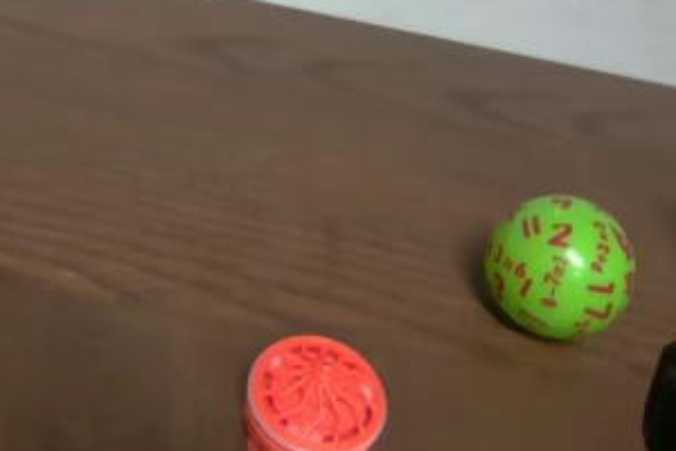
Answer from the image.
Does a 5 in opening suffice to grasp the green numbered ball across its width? yes
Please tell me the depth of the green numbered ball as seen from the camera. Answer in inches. Its depth is about 12.4 in.
